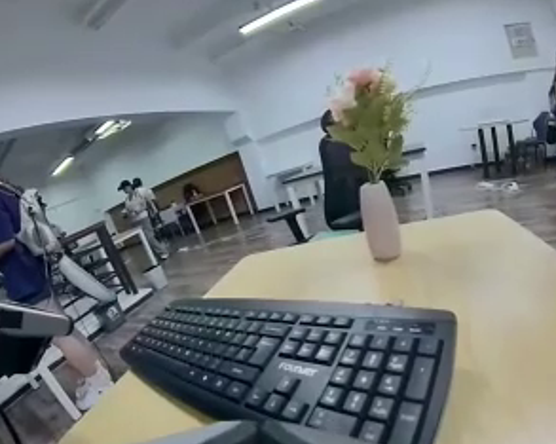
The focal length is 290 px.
Question: Quick one: depth of the point at 429,213?
Answer: 2332mm.

Question: Please tell me the depth of the keyboard near 308,357 as seen from the camera.
Answer: 234mm.

Question: Now find how far the point at 283,338 is from the keyboard near 308,357.
Answer: 44mm.

Question: Say which is nearer to the lens: the point at 279,391 or the point at 112,357.
Answer: The point at 279,391.

Question: Is the point at 283,338 nearer the camera than the point at 243,388 is? (yes/no)
Answer: No.

Question: What's the z-distance of the point at 296,133 from the camera?
Answer: 5416mm.

